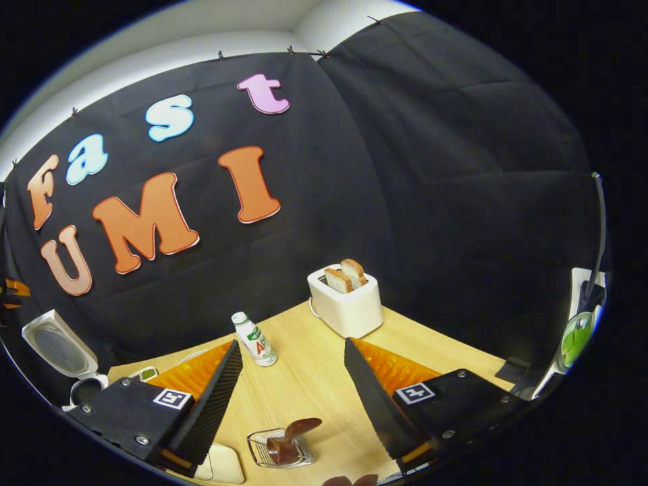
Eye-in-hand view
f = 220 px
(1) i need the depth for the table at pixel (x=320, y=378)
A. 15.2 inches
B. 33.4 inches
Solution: A. 15.2 inches
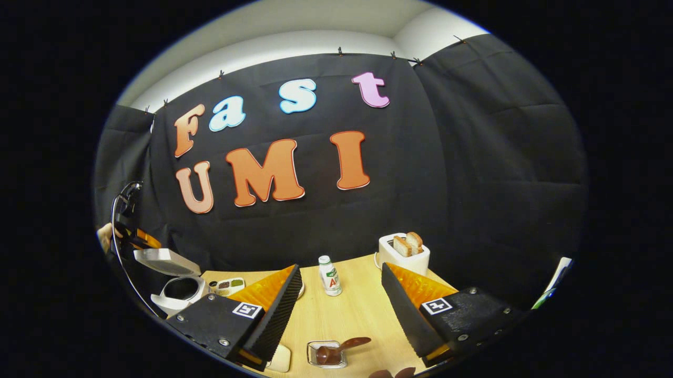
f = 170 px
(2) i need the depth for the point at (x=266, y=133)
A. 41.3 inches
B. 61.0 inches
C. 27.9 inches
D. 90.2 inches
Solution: C. 27.9 inches
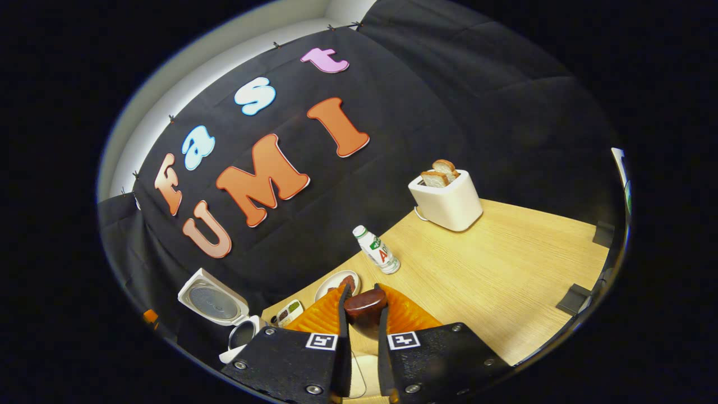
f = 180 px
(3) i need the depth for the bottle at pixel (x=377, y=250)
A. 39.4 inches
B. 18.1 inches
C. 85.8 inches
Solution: B. 18.1 inches
